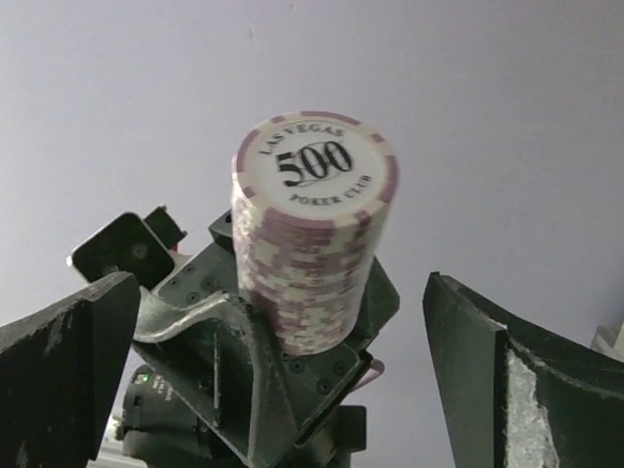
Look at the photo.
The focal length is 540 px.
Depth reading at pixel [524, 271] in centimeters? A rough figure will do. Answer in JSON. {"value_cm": 62}
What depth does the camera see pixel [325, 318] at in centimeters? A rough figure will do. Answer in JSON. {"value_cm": 15}
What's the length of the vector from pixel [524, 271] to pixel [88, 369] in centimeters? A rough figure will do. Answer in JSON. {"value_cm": 58}
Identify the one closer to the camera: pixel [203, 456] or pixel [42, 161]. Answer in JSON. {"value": "pixel [203, 456]"}
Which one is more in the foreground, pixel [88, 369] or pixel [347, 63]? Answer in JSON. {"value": "pixel [88, 369]"}
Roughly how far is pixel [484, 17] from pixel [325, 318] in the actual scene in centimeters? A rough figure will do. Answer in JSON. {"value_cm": 47}
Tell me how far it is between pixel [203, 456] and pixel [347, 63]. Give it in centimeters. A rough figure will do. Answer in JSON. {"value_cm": 40}
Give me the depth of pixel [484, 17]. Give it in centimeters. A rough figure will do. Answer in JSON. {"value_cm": 52}
